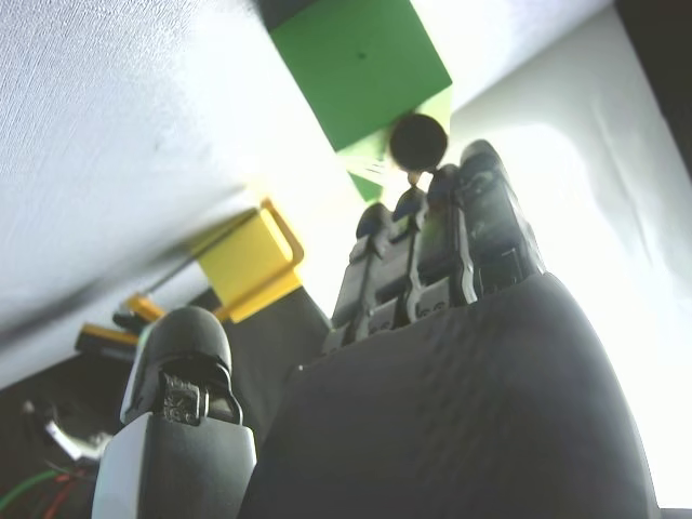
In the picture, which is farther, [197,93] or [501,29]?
[501,29]

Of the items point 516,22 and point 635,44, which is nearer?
point 516,22

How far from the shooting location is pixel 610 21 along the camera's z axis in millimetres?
487

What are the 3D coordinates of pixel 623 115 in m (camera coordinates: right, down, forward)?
(0.372, -0.237, 0.518)

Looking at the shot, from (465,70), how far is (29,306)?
481 millimetres

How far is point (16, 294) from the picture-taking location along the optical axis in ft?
0.86

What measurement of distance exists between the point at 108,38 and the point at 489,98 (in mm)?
566

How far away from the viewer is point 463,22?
10.62 inches

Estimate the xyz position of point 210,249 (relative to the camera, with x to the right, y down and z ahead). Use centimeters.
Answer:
(-19.0, -3.2, 42.4)

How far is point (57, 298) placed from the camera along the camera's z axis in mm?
326

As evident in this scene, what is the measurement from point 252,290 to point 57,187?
0.25 metres

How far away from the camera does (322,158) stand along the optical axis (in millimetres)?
377

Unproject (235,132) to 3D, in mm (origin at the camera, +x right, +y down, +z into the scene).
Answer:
(-82, -87, 216)

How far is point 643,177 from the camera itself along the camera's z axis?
533 mm

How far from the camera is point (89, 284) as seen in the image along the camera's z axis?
0.34 m

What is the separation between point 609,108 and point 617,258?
233mm

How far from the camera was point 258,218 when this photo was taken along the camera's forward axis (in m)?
0.41

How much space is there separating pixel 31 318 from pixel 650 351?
85.6 cm

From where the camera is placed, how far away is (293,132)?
269mm

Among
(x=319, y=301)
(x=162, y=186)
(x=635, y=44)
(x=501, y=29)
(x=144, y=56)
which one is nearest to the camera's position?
(x=144, y=56)

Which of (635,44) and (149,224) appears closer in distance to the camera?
(149,224)

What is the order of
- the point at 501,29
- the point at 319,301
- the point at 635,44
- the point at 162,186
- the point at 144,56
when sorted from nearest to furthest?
the point at 144,56 → the point at 162,186 → the point at 501,29 → the point at 635,44 → the point at 319,301

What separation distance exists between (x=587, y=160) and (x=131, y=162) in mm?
602
